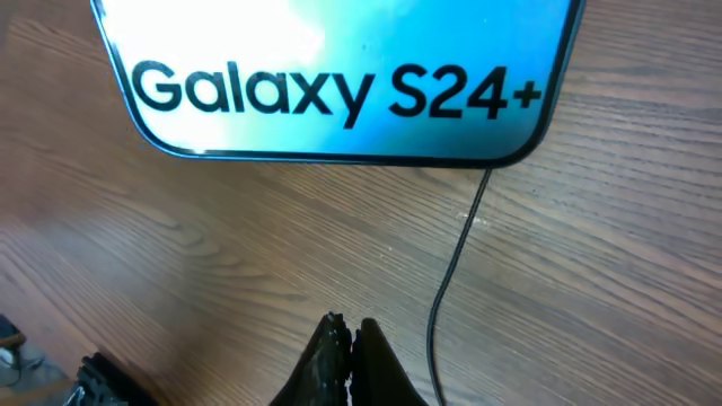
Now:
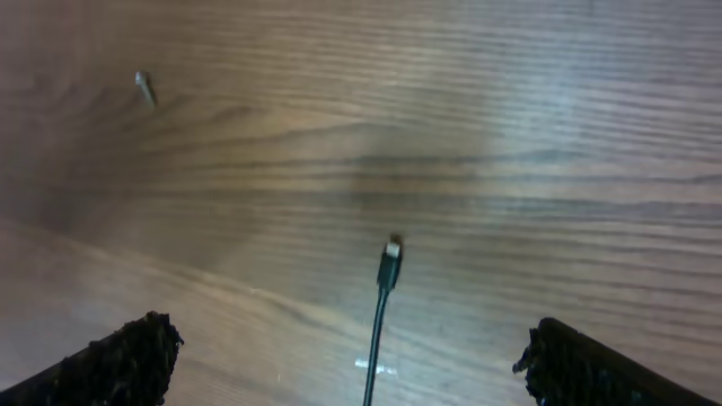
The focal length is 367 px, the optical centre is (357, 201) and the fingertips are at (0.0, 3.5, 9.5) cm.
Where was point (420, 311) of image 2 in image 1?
[520, 177]
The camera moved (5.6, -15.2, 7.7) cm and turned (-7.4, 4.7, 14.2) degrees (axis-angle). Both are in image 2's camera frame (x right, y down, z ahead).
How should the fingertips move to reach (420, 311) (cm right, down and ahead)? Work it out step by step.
In image 1: (520, 177)
Lens distortion: small
With the camera's turn undone = (520, 177) rotated by (7.4, -4.7, -14.2) degrees = (472, 95)
Disparity in y = 95 - 311 = -216 px
Pixels from centre = 95 - 201 = -106 px
Depth = (focal length * move down - pixels from centre * move ahead) / disparity = (367 * (-15.2) - (-106) * 7.7) / (-216) = (-5578.4 - (-816.2)) / (-216) = -4762.2 / (-216) = 22.0 cm
Right of the camera = (x - centre x) * depth / focal length = (420 - 357) * 22.0 / 367 = 3.8 cm
Down from the camera = (y - centre y) * depth / focal length = (311 - 201) * 22.0 / 367 = 6.6 cm
Offset = (right, down, depth) - fingertips = (3.8, 6.6, 22.0) - (0.0, 3.5, 9.5) = (3.8, 3.1, 12.5) cm
Is that point where the fingertips would close? no
